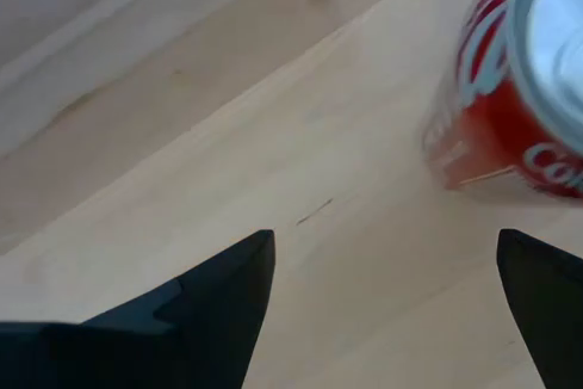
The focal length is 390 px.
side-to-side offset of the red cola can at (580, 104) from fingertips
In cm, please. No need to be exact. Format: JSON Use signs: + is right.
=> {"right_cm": 4}
